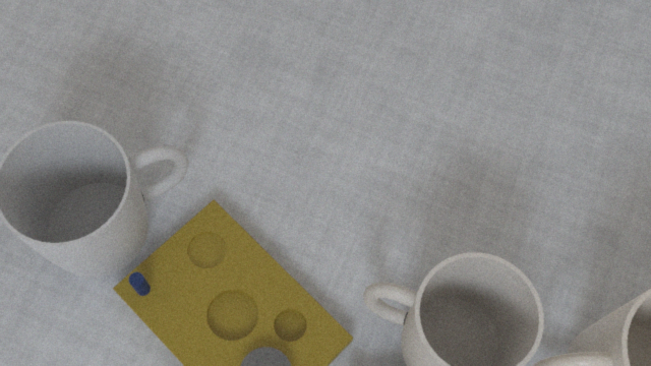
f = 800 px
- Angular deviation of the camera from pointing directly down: 22°
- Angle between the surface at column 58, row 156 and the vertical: 3°
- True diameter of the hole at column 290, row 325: 2.2 cm
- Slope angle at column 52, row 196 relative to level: 84°
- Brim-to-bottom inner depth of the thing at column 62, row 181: 9.0 cm
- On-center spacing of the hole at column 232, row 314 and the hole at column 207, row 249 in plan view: 5.0 cm
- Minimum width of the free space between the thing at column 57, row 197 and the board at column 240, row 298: 0.9 cm
